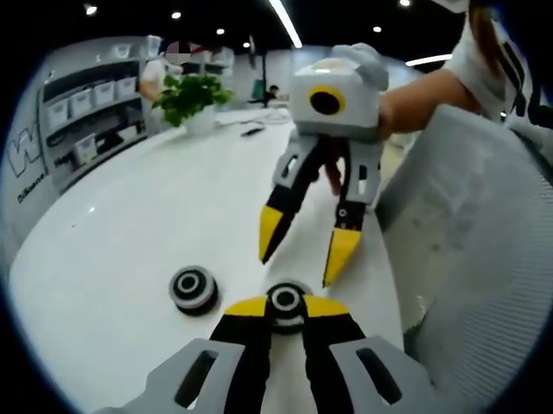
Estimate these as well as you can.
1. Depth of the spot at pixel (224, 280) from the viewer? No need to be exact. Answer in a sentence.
The distance from the camera to the spot at pixel (224, 280) comes out to 16 centimetres.
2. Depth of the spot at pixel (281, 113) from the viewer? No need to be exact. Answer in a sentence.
The distance from the camera to the spot at pixel (281, 113) comes out to 112 centimetres.
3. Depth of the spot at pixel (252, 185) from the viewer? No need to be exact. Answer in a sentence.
The distance from the camera to the spot at pixel (252, 185) comes out to 30 centimetres.
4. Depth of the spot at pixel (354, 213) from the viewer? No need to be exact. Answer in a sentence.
The distance from the camera to the spot at pixel (354, 213) comes out to 13 centimetres.
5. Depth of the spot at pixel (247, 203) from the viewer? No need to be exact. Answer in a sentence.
The distance from the camera to the spot at pixel (247, 203) comes out to 26 centimetres.
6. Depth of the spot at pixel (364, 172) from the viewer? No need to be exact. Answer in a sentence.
The distance from the camera to the spot at pixel (364, 172) comes out to 14 centimetres.
